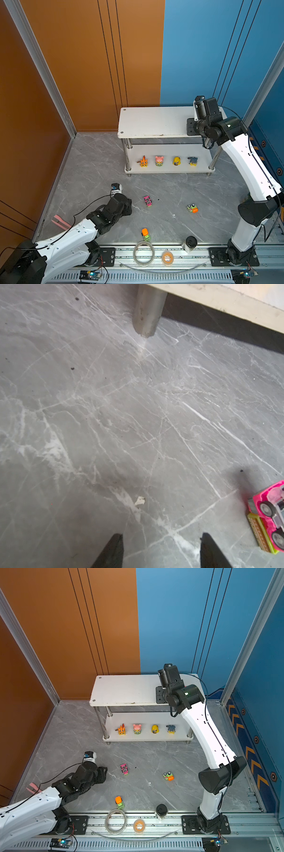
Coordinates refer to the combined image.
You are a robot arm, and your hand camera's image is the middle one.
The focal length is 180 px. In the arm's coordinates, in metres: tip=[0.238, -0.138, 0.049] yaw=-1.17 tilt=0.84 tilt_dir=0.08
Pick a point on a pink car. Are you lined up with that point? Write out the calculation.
Pink car: pixel (278, 523)
Spot straight below the gripper: (142, 533)
Error right in the picture ≈ 0.098 m
Error up in the picture ≈ 0.006 m
Picture right, in the arm's axes = (cos(yaw), sin(yaw)) = (cos(-1.17), sin(-1.17)) = (0.390, -0.921)
Picture up, in the arm's axes = (-sin(yaw), cos(yaw)) = (0.921, 0.390)
Move = error right × picture right + error up × picture up = 0.098 × (0.390, -0.921) + 0.006 × (0.921, 0.390) = (0.044, -0.088) m
New position = tip + move = (0.238, -0.138) + (0.044, -0.088) = (0.282, -0.226) m
Distance to move = √(0.044² + (-0.088)²) = 0.098 m
Lined up (within 0.02 m)? 0.098 ≥ 0.02, so no
